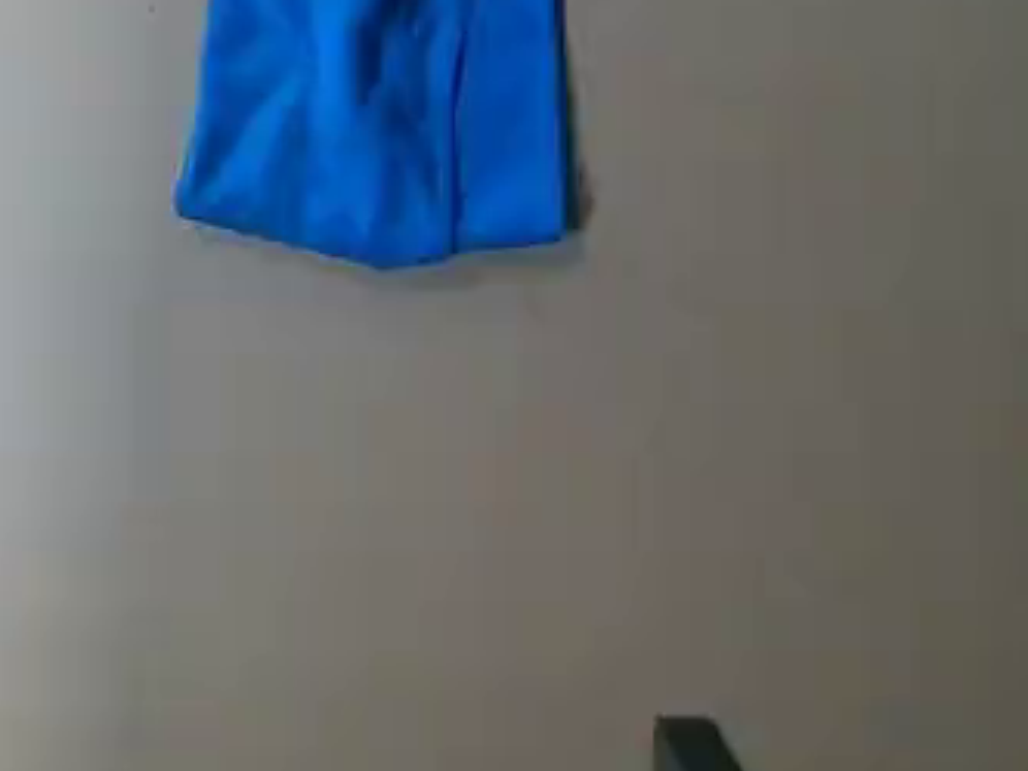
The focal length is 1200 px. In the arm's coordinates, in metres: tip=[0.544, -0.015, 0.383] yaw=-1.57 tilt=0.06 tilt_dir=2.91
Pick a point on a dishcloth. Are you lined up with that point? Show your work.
Dishcloth: at (376, 66)
Where the gripper would land: (368, 281)
Error right in the picture ≈ 0.005 m
Error up in the picture ≈ 0.092 m
Picture right, in the arm's axes = (cos(yaw), sin(yaw)) = (cos(-1.57), sin(-1.57)) = (0.001, -1.000)
Picture up, in the arm's axes = (-sin(yaw), cos(yaw)) = (1.000, 0.001)
Move = error right × picture right + error up × picture up = 0.005 × (0.001, -1.000) + 0.092 × (1.000, 0.001) = (0.092, -0.005) m
New position = tip + move = (0.544, -0.015) + (0.092, -0.005) = (0.636, -0.020) m
Distance to move = √(0.092² + (-0.005)²) = 0.092 m
Lined up (within 0.02 m)? 0.092 ≥ 0.02, so no
